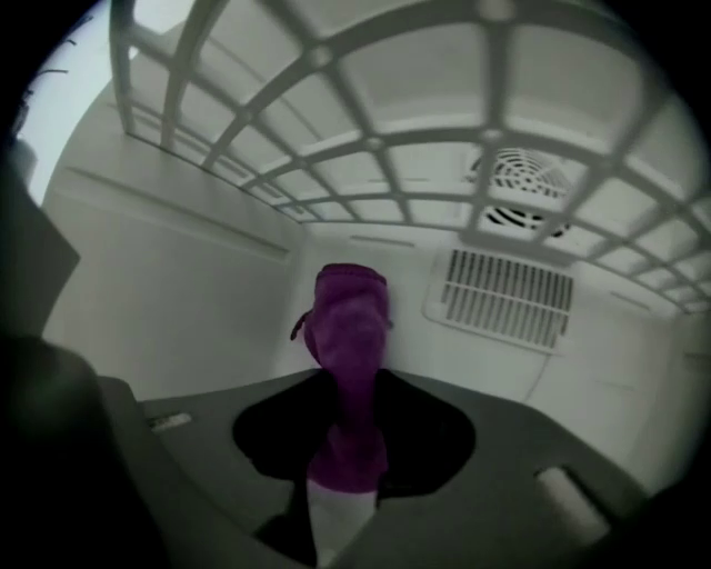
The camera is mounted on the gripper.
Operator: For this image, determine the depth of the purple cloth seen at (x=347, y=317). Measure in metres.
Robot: Its depth is about 0.100 metres.
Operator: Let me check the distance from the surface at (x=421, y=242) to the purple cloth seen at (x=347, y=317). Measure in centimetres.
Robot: I get 7.5 centimetres.
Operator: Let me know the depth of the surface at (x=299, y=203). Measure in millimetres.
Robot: The surface at (x=299, y=203) sits about 108 millimetres away.
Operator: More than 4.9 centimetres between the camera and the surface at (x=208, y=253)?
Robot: Yes.
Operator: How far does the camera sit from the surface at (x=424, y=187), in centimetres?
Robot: It's about 6.3 centimetres away.
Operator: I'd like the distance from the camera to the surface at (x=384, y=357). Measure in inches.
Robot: I'd say 4.4 inches.
